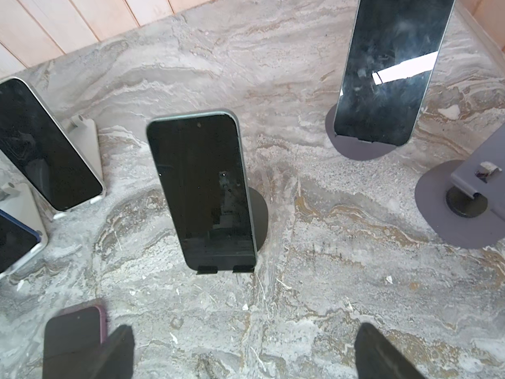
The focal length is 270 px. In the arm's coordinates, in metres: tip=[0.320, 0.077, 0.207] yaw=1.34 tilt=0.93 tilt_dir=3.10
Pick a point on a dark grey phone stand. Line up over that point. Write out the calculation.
Dark grey phone stand: at (504, 189)
Spot straight below the gripper: (287, 325)
Error right in the image ≈ 0.179 m
Error up in the image ≈ 0.089 m
Image right, in the arm's axes = (cos(yaw), sin(yaw)) = (cos(1.34), sin(1.34)) = (0.229, 0.973)
Image up, in the arm's axes = (-sin(yaw), cos(yaw)) = (-0.973, 0.229)
Move = error right × image right + error up × image up = 0.179 × (0.229, 0.973) + 0.089 × (-0.973, 0.229) = (-0.046, 0.195) m
Goal = tip + move = (0.320, 0.077) + (-0.046, 0.195) = (0.274, 0.272) m
Distance to move = √((-0.046)² + 0.195²) = 0.200 m
Lined up to begin with (within 0.02 m)? 0.200 ≥ 0.02, so no
